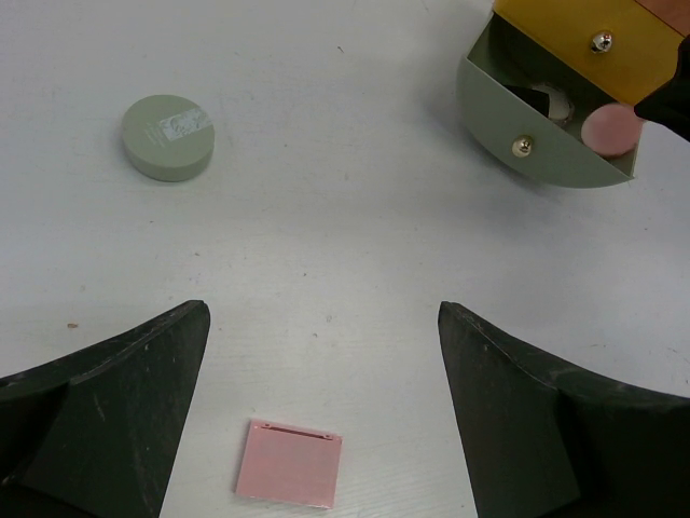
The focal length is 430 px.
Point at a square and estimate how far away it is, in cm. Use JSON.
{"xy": [288, 464], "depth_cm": 31.5}
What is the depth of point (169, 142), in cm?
35.9
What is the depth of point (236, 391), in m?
0.331
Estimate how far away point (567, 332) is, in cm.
45.0
